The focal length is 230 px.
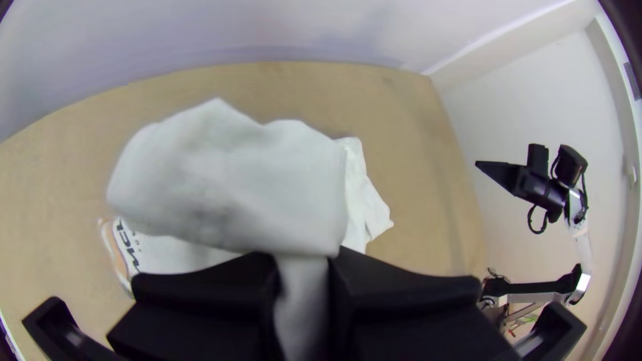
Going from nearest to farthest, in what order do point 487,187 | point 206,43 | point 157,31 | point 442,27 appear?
point 157,31, point 206,43, point 442,27, point 487,187

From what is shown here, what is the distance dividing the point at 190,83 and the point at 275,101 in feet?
0.432

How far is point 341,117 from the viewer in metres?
0.390

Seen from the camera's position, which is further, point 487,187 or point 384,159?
point 487,187

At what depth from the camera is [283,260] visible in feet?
0.263

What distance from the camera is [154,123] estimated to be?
0.786 ft

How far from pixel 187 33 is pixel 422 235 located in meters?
0.583

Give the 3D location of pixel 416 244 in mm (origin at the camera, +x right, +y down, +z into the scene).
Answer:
(228, 122, 423)

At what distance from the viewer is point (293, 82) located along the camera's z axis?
357 mm

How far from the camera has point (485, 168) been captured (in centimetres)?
33.8

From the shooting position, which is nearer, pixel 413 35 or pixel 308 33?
pixel 308 33

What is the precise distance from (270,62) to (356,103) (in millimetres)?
181

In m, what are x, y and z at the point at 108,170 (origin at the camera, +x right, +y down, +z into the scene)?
(-0.234, -0.018, 0.200)

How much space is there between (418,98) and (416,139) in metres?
0.155

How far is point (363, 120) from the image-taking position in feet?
1.367

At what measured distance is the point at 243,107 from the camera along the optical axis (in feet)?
0.999

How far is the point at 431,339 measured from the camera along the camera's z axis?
3.2cm

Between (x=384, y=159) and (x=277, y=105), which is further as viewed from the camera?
(x=384, y=159)

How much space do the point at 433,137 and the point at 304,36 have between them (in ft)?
1.368

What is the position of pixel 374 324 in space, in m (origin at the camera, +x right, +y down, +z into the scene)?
(0.014, 0.028, 0.039)

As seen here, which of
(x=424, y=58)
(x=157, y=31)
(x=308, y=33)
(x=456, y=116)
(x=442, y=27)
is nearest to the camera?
(x=157, y=31)

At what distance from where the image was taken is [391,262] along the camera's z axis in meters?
0.379

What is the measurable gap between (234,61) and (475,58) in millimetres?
1061
